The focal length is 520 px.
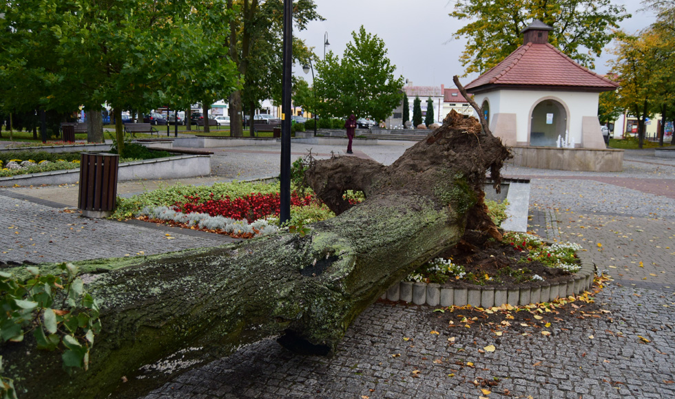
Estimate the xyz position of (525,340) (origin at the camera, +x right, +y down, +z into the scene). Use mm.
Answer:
(1439, 1080, 4012)

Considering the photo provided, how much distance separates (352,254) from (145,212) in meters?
5.33

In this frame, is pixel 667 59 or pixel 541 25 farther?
pixel 667 59

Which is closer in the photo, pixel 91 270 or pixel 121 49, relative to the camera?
pixel 91 270

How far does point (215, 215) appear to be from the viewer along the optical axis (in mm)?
7922

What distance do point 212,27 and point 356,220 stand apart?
11.6m

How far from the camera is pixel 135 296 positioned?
2.59 meters

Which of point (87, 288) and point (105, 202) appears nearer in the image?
point (87, 288)

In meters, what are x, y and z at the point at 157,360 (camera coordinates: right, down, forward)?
(-0.90, 0.81, 2.62)

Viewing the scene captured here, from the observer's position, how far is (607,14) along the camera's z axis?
2941 centimetres

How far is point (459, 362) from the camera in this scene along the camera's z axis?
360 centimetres

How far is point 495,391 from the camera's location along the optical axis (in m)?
3.23

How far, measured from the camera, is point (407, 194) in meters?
5.00

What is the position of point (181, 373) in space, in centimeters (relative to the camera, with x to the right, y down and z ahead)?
(-83, 92, 278)

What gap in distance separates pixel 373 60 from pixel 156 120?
25.6 meters

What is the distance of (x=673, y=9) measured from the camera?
2891 centimetres

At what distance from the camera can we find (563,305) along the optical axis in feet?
15.6

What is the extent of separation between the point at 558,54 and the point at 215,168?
53.5ft

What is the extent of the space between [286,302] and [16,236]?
4982 mm

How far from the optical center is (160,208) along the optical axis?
7969 millimetres

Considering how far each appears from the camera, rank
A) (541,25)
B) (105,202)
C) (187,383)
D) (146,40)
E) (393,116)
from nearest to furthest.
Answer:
(187,383)
(105,202)
(146,40)
(541,25)
(393,116)

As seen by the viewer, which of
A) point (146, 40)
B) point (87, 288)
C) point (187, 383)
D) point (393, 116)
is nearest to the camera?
point (87, 288)

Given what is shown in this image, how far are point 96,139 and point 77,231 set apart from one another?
15702mm
